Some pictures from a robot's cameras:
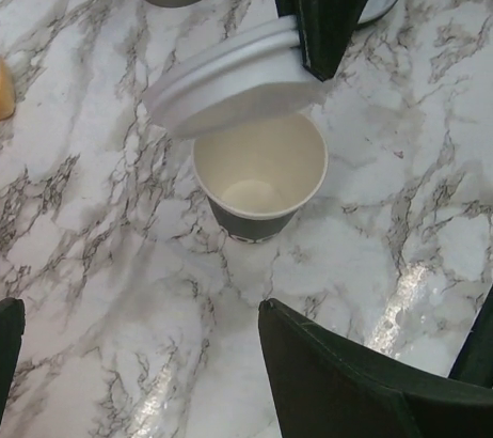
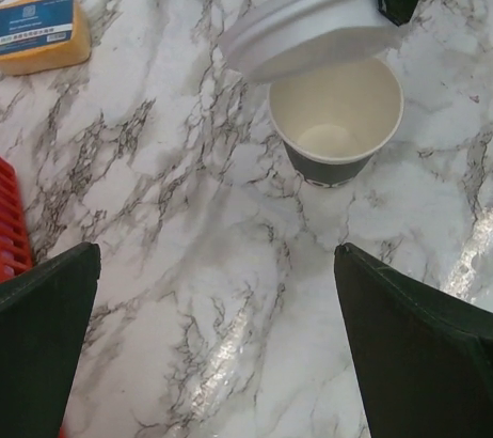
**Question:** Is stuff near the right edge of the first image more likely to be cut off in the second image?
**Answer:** yes

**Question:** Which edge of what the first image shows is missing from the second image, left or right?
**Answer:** right

